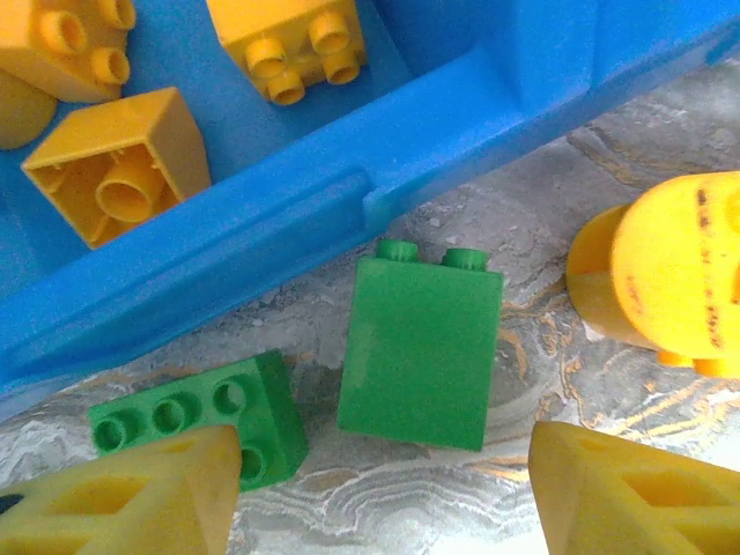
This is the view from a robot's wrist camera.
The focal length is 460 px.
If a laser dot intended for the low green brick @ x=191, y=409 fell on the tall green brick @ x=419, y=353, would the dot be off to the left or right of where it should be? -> right
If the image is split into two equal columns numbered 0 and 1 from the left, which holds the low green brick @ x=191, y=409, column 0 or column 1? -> column 0
